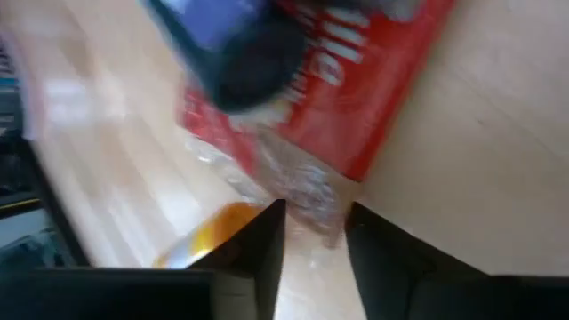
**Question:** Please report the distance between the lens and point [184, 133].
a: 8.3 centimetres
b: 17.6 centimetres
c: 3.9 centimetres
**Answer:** b

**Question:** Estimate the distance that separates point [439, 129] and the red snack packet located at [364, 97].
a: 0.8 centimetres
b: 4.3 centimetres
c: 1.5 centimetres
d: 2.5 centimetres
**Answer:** d

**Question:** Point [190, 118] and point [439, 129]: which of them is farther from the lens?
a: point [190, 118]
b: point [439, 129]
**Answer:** a

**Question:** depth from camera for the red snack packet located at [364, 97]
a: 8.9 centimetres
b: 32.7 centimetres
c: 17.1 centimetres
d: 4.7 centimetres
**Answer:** a

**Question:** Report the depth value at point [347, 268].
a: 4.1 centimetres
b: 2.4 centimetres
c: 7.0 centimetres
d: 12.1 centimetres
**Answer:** d

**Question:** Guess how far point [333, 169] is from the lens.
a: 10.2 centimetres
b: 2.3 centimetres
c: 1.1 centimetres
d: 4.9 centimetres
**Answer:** a

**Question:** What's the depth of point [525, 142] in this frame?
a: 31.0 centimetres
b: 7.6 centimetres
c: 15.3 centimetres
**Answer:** b

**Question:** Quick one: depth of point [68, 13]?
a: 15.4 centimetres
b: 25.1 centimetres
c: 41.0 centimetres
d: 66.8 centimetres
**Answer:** b

